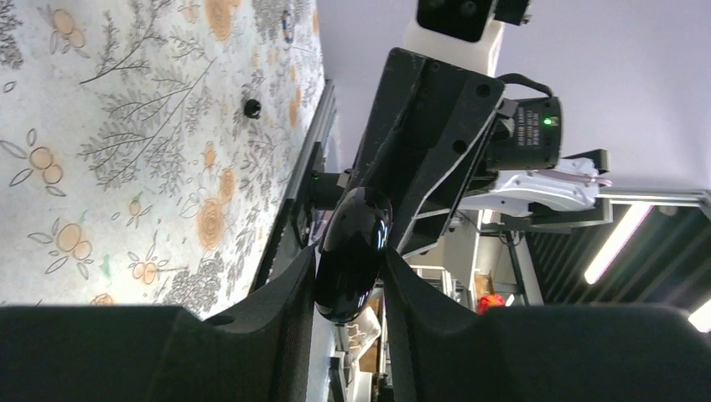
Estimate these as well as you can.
I'd like the distance from the camera to the spot at pixel x=481, y=48. In centimetres, please.
Answer:
Approx. 20.9 centimeters
I'd like the distance from the camera to the spot at pixel x=460, y=27. In centimetres, please.
Answer:
Approx. 20.6 centimeters
I'd like the distance from the camera to the spot at pixel x=580, y=138. In centimetres, please.
Answer:
Approx. 82.6 centimeters
I'd like the distance from the camera to the spot at pixel x=200, y=134. In centimetres, please.
Answer:
Approx. 27.0 centimeters
I'd like the distance from the camera to the spot at pixel x=278, y=121. In centimetres, please.
Answer:
Approx. 44.9 centimeters
I'd like the distance from the camera to the spot at pixel x=430, y=162. In centimetres, please.
Answer:
Approx. 18.2 centimeters
